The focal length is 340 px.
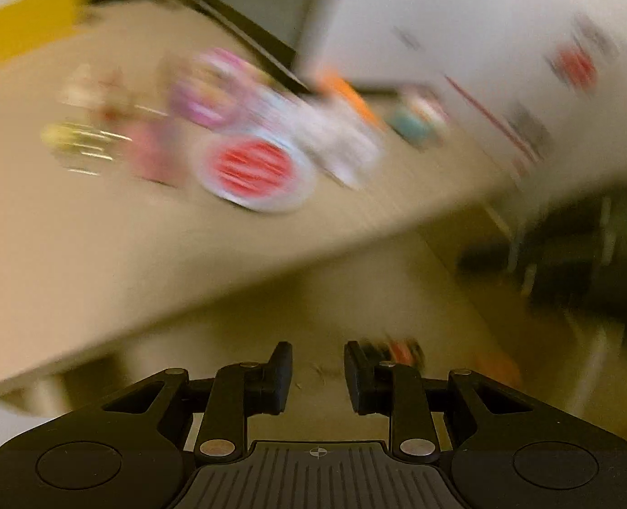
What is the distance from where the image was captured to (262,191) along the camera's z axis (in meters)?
0.175

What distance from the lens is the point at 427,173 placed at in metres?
0.261

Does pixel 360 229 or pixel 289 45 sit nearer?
pixel 360 229

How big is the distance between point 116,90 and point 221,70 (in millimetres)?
95

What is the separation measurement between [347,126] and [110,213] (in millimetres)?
146

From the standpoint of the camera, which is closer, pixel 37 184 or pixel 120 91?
pixel 37 184

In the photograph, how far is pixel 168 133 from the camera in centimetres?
20.1

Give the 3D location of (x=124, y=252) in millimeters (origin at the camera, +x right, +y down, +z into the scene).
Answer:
(-90, -2, 145)

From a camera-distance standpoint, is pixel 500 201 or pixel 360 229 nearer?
pixel 360 229

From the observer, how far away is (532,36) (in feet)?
0.779

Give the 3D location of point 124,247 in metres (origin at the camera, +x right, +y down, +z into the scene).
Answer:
(-0.090, -0.004, 0.146)

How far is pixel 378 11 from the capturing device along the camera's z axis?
0.218 metres

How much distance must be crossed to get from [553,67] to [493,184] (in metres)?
0.144

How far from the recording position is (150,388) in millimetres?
80

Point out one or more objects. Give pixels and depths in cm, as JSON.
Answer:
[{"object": "tabletop", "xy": [88, 239], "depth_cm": 14.2}]

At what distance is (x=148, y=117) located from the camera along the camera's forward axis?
20.5 centimetres

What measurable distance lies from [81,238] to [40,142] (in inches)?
3.91

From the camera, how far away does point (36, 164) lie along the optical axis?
0.510 feet
